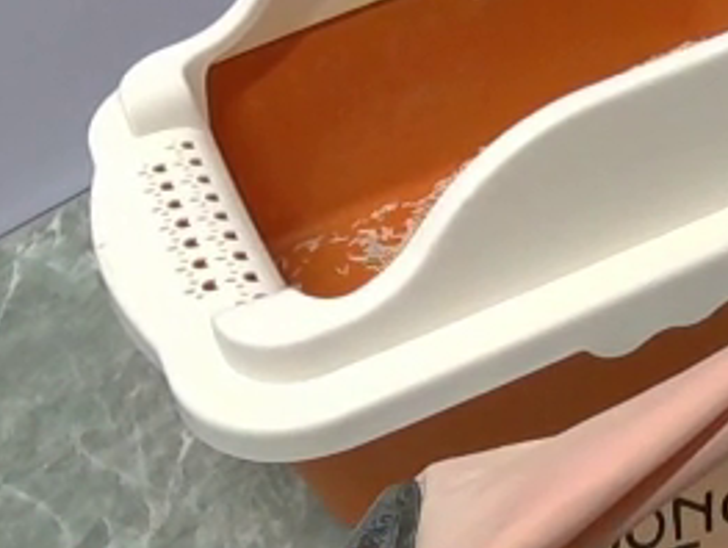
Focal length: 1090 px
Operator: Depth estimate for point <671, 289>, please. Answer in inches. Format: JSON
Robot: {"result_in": 14.5}
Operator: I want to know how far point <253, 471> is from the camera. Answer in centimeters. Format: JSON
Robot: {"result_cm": 49.7}
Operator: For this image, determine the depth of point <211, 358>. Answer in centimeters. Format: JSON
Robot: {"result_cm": 38.9}
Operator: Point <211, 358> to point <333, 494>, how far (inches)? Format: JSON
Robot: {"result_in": 3.0}
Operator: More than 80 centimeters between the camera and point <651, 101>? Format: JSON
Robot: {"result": false}
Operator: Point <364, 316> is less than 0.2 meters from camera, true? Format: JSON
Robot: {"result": false}
